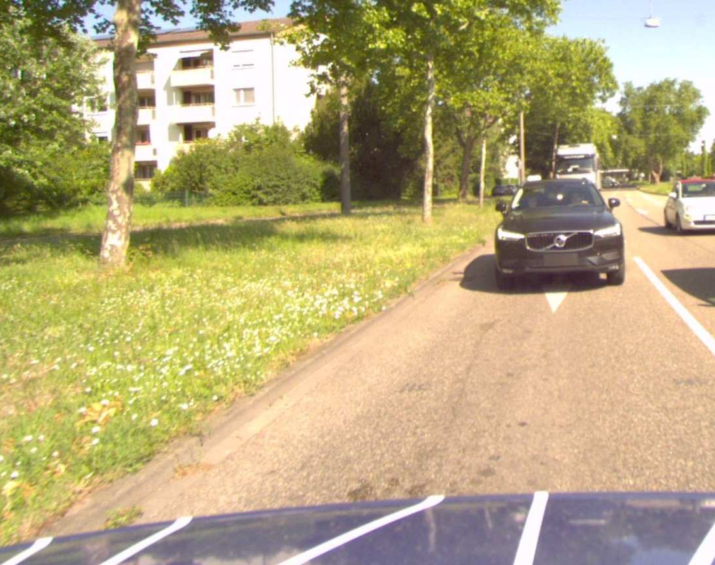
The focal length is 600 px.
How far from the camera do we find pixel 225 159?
36198 millimetres

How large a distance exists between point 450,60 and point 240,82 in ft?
96.6

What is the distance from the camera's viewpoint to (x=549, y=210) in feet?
35.7

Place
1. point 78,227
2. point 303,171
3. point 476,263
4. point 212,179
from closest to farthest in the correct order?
point 476,263 → point 78,227 → point 212,179 → point 303,171

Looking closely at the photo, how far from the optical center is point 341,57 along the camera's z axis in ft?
52.4

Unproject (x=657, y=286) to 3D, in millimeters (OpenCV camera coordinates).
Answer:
(4589, 155, 8415)

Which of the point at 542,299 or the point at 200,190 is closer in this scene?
the point at 542,299

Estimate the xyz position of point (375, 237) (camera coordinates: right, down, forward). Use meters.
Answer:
(0.67, -1.25, 17.19)

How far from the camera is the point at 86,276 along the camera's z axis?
11.7m

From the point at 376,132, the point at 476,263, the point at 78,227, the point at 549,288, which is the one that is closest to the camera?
the point at 549,288

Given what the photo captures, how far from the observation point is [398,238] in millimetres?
16669

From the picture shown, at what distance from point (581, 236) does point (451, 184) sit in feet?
196

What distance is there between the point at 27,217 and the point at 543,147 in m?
39.1

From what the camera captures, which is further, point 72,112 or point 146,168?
point 146,168

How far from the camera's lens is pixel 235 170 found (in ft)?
119

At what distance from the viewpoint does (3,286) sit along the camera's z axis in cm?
1139

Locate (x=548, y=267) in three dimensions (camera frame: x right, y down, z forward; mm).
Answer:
(2669, -158, 8023)

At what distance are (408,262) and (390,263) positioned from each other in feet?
1.09

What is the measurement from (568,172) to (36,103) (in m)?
24.2

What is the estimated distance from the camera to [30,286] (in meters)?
11.6

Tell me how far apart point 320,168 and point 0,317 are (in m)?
33.0

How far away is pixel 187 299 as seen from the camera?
9403 millimetres

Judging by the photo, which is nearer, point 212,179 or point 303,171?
point 212,179
